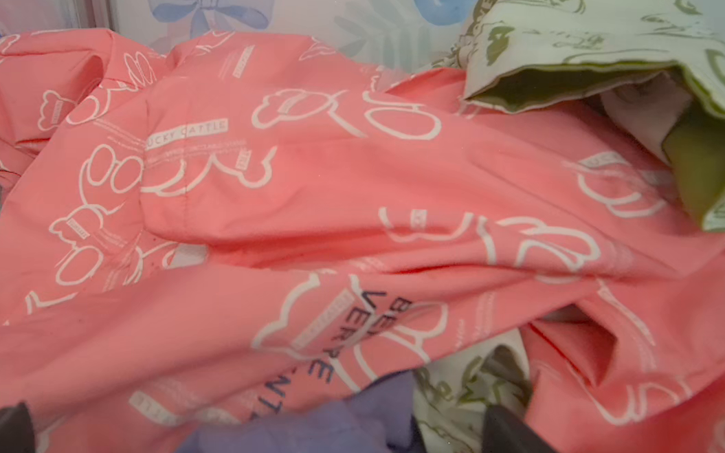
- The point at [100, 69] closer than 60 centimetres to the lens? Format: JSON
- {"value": true}
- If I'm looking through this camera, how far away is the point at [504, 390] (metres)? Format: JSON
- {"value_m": 0.177}
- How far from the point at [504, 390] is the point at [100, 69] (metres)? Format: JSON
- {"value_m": 0.298}
